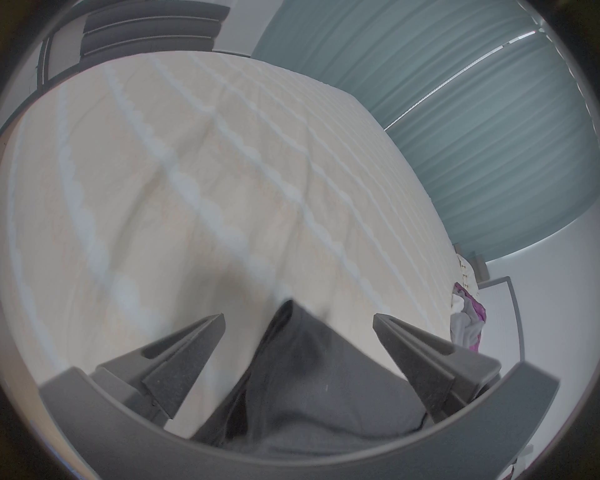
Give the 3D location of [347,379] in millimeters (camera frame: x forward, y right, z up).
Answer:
(110, 41, -120)

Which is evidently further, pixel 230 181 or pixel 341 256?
pixel 341 256

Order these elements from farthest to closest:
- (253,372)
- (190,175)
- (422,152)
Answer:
(422,152)
(190,175)
(253,372)

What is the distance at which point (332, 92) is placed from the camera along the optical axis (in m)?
0.518

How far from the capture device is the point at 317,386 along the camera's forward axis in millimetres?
94

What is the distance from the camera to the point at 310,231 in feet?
0.519

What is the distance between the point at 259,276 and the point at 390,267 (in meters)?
0.204

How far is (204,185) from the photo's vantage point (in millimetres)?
112

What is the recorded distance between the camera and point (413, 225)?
380mm

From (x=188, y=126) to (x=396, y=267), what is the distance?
1.096ft

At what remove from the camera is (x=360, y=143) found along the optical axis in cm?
37.0

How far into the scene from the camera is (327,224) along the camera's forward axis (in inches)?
6.95

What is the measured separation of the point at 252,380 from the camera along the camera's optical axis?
7.9 cm

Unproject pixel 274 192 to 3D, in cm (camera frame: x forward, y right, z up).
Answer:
(14.9, -2.3, 4.6)

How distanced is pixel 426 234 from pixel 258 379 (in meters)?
0.597

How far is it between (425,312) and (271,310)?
0.340 meters

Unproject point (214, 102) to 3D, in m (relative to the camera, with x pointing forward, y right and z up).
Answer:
(0.147, -0.103, 0.169)

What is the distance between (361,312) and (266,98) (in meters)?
0.341

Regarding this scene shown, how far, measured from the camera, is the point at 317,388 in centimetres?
9.3

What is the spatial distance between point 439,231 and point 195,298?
40.20 inches

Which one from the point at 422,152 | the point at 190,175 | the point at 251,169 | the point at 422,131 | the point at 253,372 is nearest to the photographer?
the point at 253,372

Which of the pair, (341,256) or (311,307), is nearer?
(311,307)

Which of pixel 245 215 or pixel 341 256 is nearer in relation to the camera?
pixel 245 215
